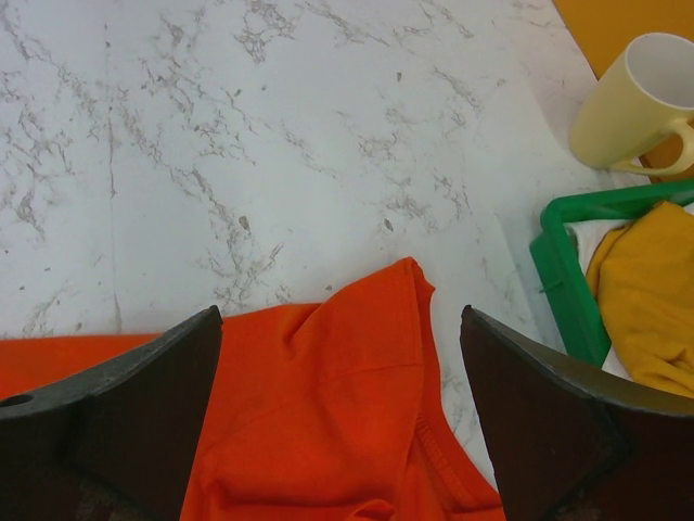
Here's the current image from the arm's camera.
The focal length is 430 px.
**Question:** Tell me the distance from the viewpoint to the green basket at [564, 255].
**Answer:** It's 31.9 centimetres away.

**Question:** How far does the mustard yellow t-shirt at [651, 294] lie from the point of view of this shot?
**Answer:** The camera is 33.3 centimetres from the mustard yellow t-shirt at [651, 294].

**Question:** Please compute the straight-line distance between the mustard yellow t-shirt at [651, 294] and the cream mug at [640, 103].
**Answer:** Just about 15.3 centimetres.

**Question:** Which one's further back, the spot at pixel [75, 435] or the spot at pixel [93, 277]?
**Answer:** The spot at pixel [93, 277], it's more distant.

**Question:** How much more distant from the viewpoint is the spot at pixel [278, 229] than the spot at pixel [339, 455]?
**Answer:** It's 8.2 centimetres farther away.

